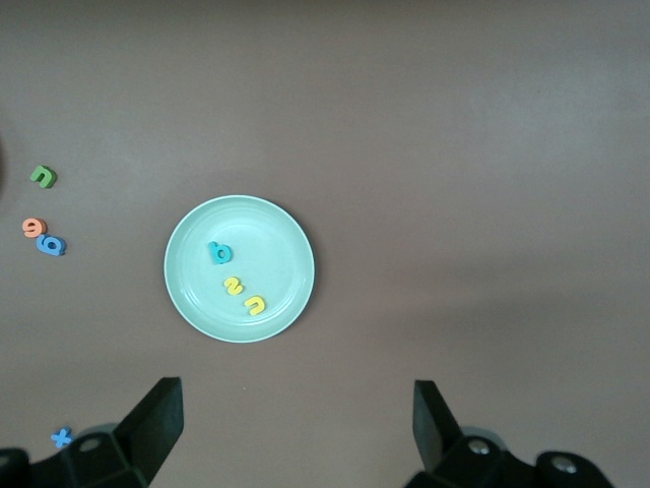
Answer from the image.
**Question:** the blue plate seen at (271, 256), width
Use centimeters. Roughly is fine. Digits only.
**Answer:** 20

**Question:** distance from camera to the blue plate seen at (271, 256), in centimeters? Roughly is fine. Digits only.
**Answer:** 54

